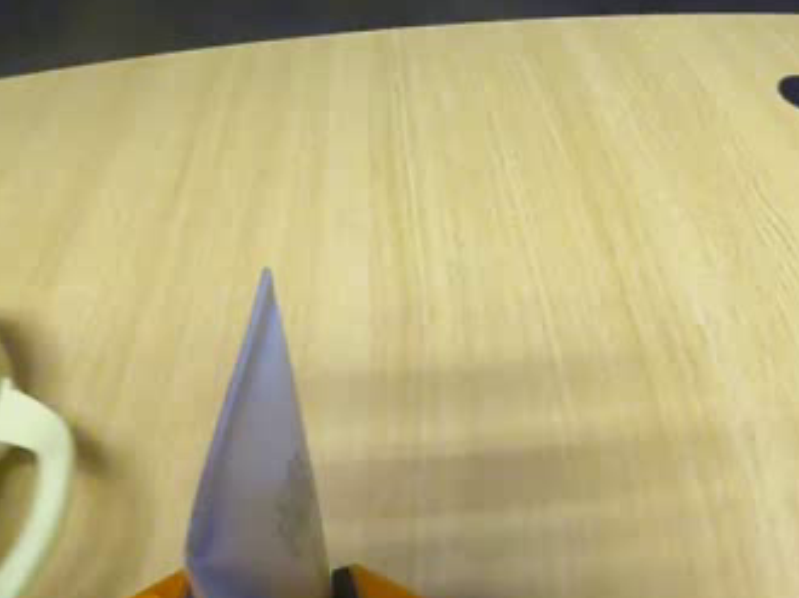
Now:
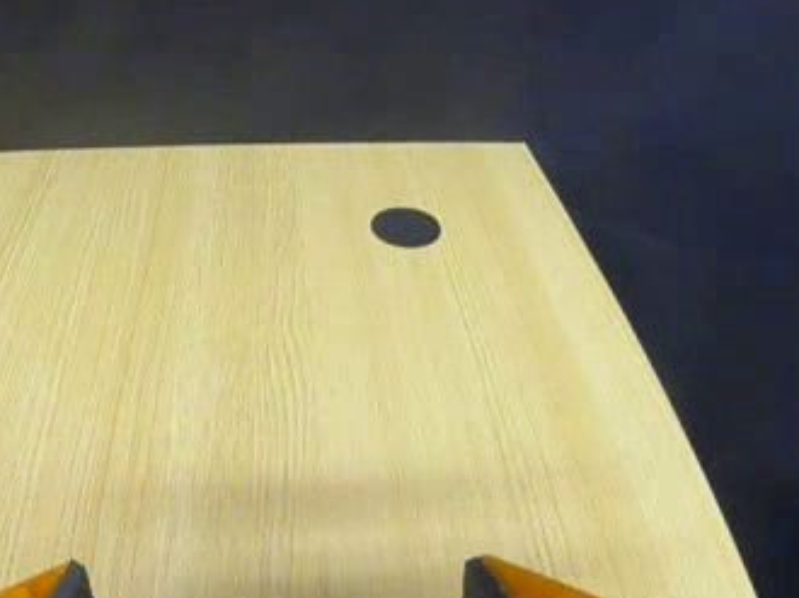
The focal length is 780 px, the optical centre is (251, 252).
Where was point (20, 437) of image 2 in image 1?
[528, 345]
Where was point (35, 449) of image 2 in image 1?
[553, 357]
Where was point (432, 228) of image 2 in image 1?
out of view
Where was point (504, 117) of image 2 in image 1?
out of view
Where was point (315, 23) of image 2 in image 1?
out of view
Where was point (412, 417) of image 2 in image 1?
out of view
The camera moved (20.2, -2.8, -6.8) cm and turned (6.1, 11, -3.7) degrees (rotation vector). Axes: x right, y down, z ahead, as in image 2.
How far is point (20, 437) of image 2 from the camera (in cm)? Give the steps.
In image 1: (528, 345)
Lens distortion: too large to triangulate
Estimated depth ≈ 44.9 cm
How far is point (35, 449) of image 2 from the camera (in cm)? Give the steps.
In image 1: (553, 357)
Lens distortion: too large to triangulate
Estimated depth ≈ 44.0 cm
